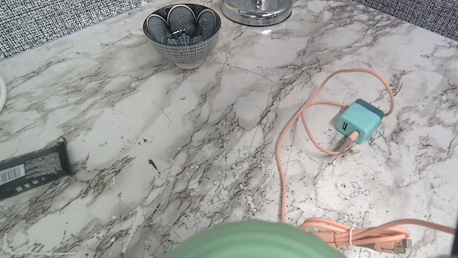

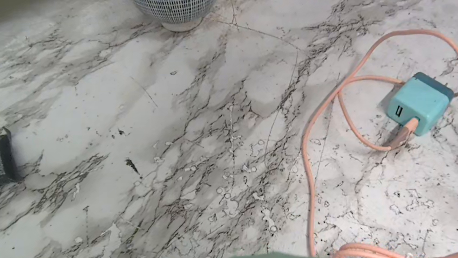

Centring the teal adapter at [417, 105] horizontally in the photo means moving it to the left.
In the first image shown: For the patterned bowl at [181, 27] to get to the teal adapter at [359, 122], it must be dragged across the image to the right.
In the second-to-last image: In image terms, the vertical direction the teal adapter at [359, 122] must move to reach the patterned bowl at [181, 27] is up.
